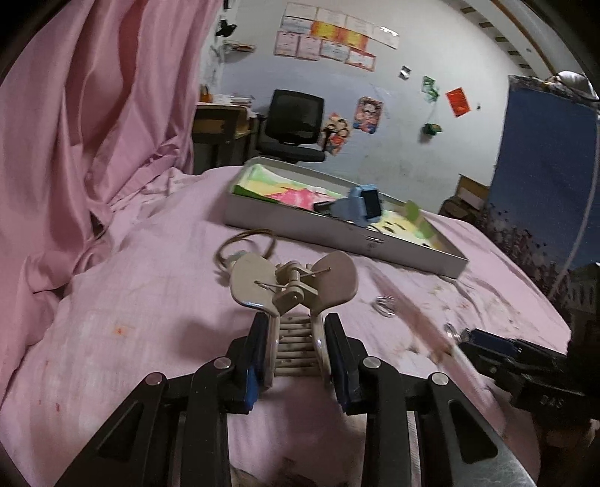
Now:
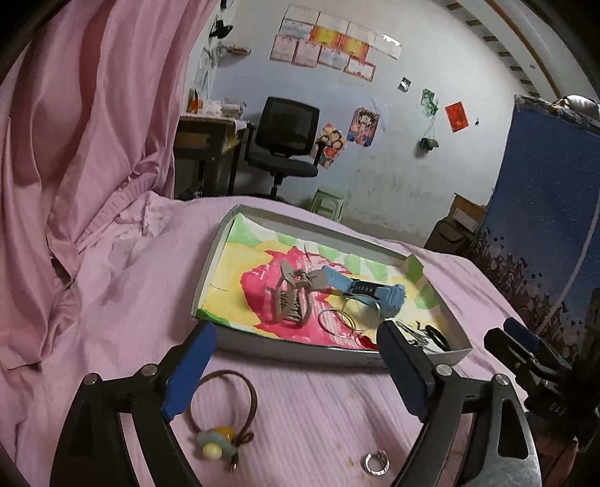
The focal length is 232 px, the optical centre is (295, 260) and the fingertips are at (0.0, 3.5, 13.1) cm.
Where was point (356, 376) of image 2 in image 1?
[360, 257]
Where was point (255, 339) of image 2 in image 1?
[273, 208]
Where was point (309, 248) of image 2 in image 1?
[317, 190]
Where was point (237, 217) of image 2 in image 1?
[256, 166]
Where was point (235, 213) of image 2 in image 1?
[254, 163]
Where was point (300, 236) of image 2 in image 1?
[310, 183]
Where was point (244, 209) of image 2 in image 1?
[262, 161]
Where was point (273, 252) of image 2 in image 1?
[287, 188]
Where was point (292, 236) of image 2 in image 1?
[303, 182]
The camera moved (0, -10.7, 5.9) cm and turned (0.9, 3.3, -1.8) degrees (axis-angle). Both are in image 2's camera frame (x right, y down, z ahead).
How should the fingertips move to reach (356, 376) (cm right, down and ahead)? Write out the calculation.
In image 1: (360, 257)
Lens distortion: too large to triangulate
Estimated depth ≈ 19.1 cm
Right of the camera ≈ 5.6 cm
Down from the camera ≈ 10.7 cm
From the fingertips = (right, down, depth) − fingertips = (5.6, 10.7, 19.1) − (0.0, 3.5, 13.1) = (5.6, 7.2, 6.0) cm
If I closed now, would that point be between the fingertips? no
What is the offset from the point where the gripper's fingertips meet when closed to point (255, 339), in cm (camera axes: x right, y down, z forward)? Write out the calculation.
In image 1: (273, 208)
Lens distortion: small
With the camera's turn undone = (273, 208) rotated by (-0.9, -3.3, 1.8) degrees = (261, 211)
Shift in y = 211 − 339 = -128 px
Pixels from centre = 211 − 260 = -49 px
Depth = (focal length × move down − pixels from centre × move ahead) ÷ shift = (232 × (-10.7) − (-49) × 5.9) ÷ (-128) = (-2482.4 − (-289.1)) ÷ (-128) = -2193.3 ÷ (-128) = 17.1 cm
Right of the camera ≈ -3.1 cm
Down from the camera ≈ 6.1 cm
From the fingertips = (right, down, depth) − fingertips = (-3.1, 6.1, 17.1) − (0.0, 3.5, 13.1) = (-3.1, 2.6, 4.0) cm
If I closed now, would that point be between the fingertips? no
